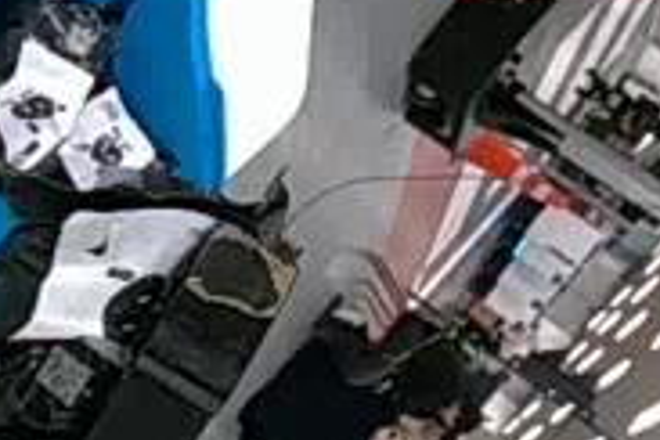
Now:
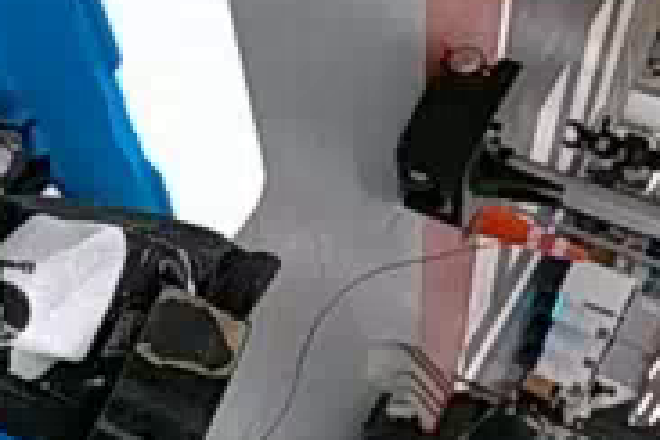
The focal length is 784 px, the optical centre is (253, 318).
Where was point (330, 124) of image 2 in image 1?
[352, 19]
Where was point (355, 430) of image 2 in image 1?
[304, 327]
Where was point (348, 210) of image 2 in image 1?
[348, 111]
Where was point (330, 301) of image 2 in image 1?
[309, 198]
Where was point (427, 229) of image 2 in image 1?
[419, 145]
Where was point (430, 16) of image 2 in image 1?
out of view
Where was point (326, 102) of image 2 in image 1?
out of view
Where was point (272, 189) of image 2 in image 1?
hidden
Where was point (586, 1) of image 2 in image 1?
out of view
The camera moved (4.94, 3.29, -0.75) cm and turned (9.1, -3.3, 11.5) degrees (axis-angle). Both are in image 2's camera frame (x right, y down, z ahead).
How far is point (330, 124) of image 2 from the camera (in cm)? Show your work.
In image 1: (352, 19)
Lens distortion: small
With the camera's turn undone = (352, 19) rotated by (-9.1, 3.3, -11.5) degrees = (345, 135)
Parallax in x = 345 − 330 = 15 px
Pixels from centre = 345 − 253 = 92 px
Depth = (focal length × move right − pixels from centre × move ahead) ÷ parallax = (784 × 4.94 − 92 × (-0.75)) ÷ 15 = (3872.96 − (-69)) ÷ 15 = 3941.96 ÷ 15 = 262.8 cm
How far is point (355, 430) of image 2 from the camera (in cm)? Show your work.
In image 1: (304, 327)
Lens distortion: small
With the camera's turn undone = (304, 327) rotated by (-9.1, 3.3, -11.5) degrees = (364, 437)
Parallax in x = 364 − 355 = 9 px, too small to triangulate
Depth ≈ 469.5 cm
